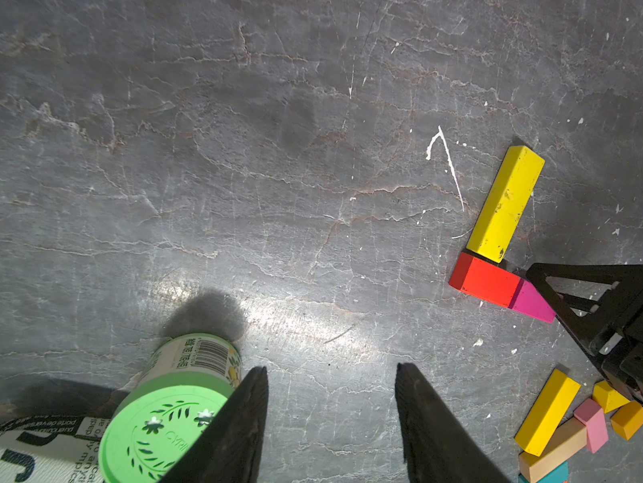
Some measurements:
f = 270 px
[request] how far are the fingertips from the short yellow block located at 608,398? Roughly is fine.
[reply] about 42 centimeters
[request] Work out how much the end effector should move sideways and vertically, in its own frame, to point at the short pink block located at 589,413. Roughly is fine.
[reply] right by 31 centimeters / down by 24 centimeters
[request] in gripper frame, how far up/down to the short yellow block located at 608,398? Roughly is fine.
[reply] down by 22 centimeters
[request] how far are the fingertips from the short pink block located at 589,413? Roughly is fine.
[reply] about 41 centimeters
